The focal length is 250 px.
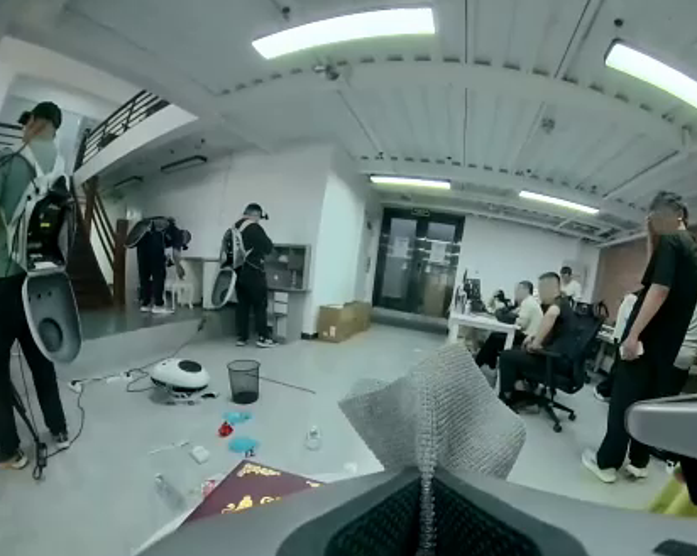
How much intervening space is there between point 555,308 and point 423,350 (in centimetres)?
214.3

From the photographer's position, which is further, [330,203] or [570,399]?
[330,203]

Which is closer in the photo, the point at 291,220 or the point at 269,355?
the point at 269,355

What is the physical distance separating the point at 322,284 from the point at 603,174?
400.6 cm

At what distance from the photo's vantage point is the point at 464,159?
3293 millimetres

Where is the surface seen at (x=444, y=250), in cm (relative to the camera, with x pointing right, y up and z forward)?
(187.7, 60.0, 498.0)

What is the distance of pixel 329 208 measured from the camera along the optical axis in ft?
12.060

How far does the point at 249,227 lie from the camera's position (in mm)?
2958

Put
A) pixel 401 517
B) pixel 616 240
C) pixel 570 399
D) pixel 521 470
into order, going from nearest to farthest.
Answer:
pixel 401 517 → pixel 521 470 → pixel 570 399 → pixel 616 240

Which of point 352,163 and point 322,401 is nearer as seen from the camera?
point 322,401

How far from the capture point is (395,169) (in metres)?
3.860

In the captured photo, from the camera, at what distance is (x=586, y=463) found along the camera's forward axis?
0.849 metres

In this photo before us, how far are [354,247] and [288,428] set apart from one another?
3.456m

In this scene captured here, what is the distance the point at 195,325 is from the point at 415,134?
3467 millimetres

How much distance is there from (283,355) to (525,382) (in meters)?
2.501

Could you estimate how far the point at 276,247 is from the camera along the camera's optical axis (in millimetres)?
3640

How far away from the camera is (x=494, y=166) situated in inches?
125.69

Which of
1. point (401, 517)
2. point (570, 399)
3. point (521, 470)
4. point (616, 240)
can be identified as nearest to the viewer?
point (401, 517)

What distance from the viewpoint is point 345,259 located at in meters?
4.296

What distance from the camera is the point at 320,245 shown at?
3.586 m

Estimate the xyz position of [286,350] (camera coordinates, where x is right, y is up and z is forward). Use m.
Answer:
(-0.740, -0.817, 2.971)

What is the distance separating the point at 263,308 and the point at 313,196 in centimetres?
160.0

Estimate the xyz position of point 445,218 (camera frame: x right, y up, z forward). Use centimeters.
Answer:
(189.6, 126.5, 500.9)
